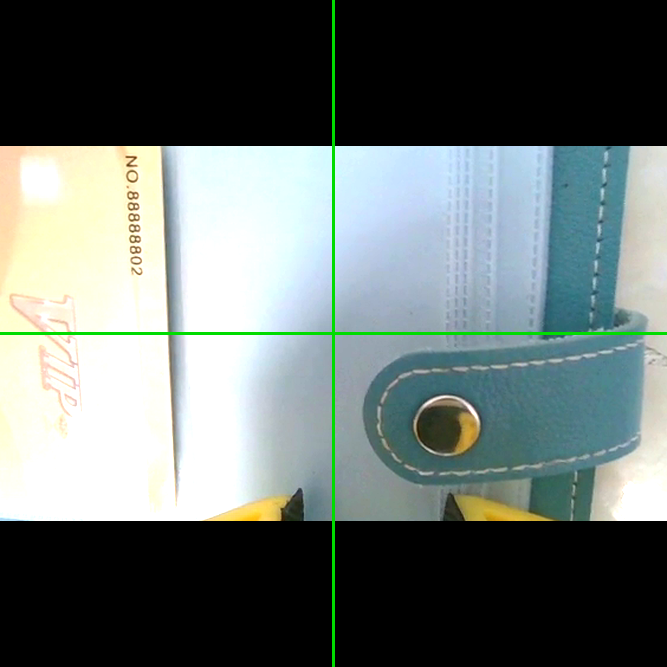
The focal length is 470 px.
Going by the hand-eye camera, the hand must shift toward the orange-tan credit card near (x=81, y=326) up.
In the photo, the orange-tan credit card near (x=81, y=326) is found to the left of the gripper.
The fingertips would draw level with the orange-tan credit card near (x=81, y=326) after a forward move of 1 inch.
